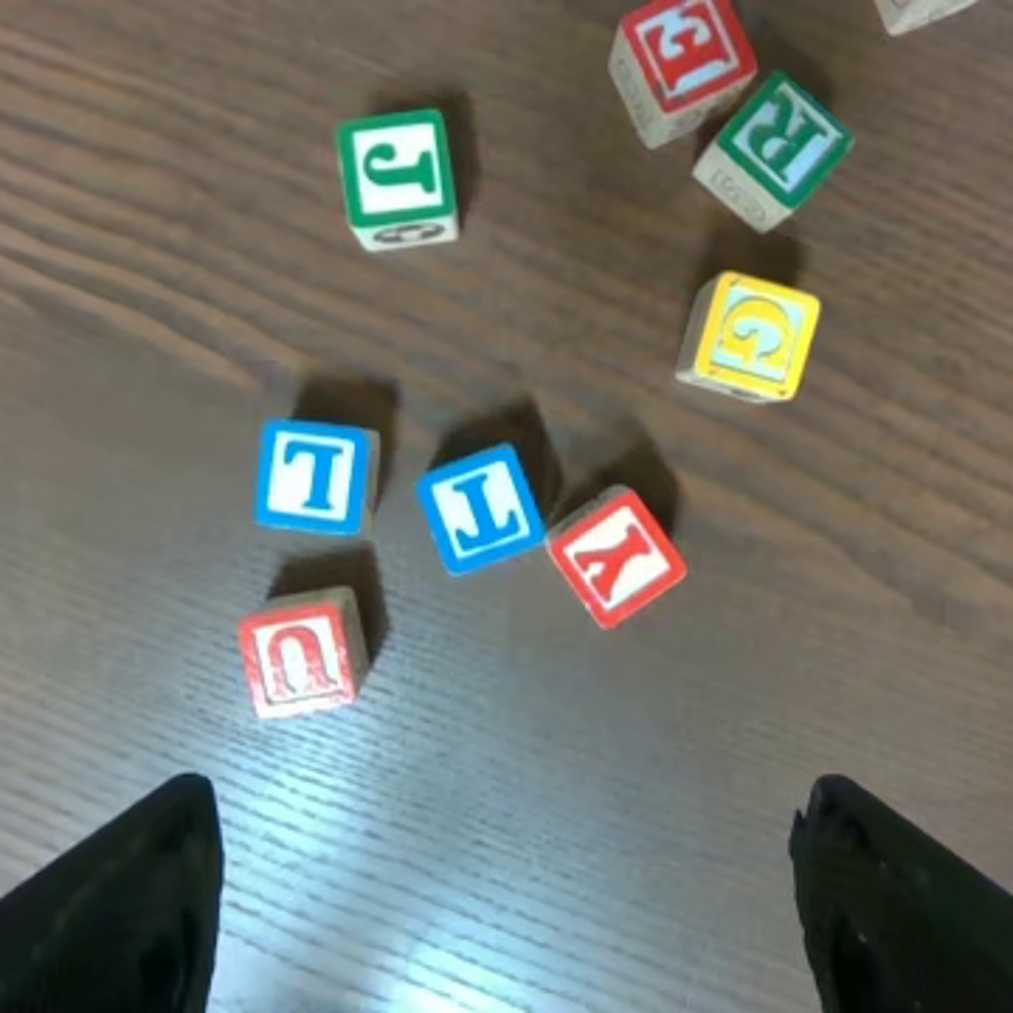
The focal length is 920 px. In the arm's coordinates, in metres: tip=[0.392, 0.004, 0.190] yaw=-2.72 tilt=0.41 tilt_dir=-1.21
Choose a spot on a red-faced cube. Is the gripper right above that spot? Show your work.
Red-faced cube: at (617, 558)
Spot straight below the gripper: (483, 581)
Gap right in the picture ≈ 0.038 m
Gap up in the picture ≈ 0.011 m
Picture right, in the arm's axes = (cos(yaw), sin(yaw)) = (cos(-2.72), sin(-2.72)) = (-0.912, -0.409)
Picture up, in the arm's axes = (-sin(yaw), cos(yaw)) = (0.409, -0.912)
Move = gap right * picture right + gap up * picture up = 0.038 * (-0.912, -0.409) + 0.011 * (0.409, -0.912) = (-0.030, -0.026) m
Goal = tip + move = (0.392, 0.004) + (-0.030, -0.026) = (0.362, -0.022) m
Length of the move = sqrt((-0.030)^2 + (-0.026)^2) = 0.040 m
Lined up (within 0.02 m)? 0.040 >= 0.02, so no
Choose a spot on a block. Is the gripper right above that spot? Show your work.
Block: at (392, 144)
Spot straight below the gripper: (483, 581)
Gap right in the picture ≈ -0.027 m
Gap up in the picture ≈ 0.126 m
Picture right, in the arm's axes = (cos(yaw), sin(yaw)) = (cos(-2.72), sin(-2.72)) = (-0.912, -0.409)
Picture up, in the arm's axes = (-sin(yaw), cos(yaw)) = (0.409, -0.912)
Move = gap right * picture right + gap up * picture up = -0.027 * (-0.912, -0.409) + 0.126 * (0.409, -0.912) = (0.076, -0.104) m
Goal = tip + move = (0.392, 0.004) + (0.076, -0.104) = (0.468, -0.100) m
Length of the move = sqrt(0.076^2 + (-0.104)^2) = 0.129 m
Lined up (within 0.02 m)? 0.129 >= 0.02, so no
